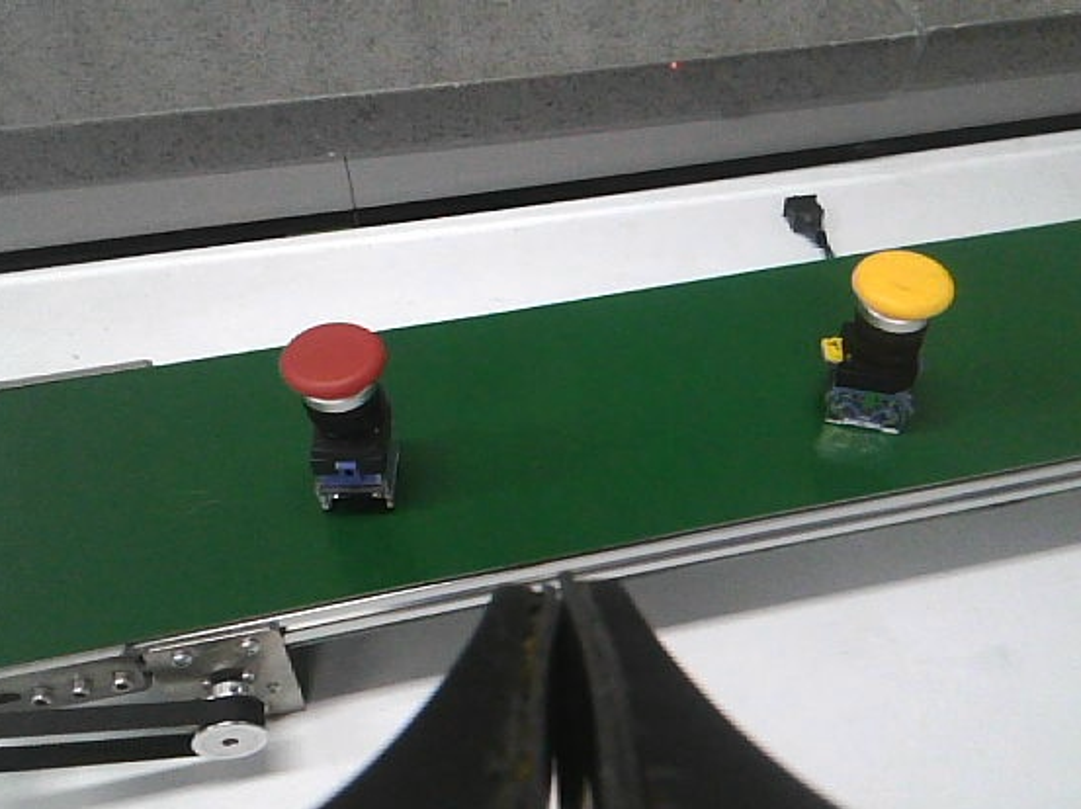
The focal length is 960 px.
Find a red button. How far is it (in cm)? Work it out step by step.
Location: (331, 360)
Edges: (280, 361), (386, 361)
Span in the image = 386 - 280 = 106 px
Actual span ≈ 3.6 cm
Depth = focal length · actual span / span in the image = 960 · 3.6 / 106 = 32.6 cm
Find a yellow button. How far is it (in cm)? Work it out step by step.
Location: (900, 284)
Edges: (853, 285), (952, 285)
Span in the image = 952 - 853 = 99 px
Actual span ≈ 3.7 cm
Depth = focal length · actual span / span in the image = 960 · 3.7 / 99 = 35.9 cm
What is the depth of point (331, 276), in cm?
60.2
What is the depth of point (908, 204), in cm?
64.4
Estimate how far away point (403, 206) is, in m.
0.640
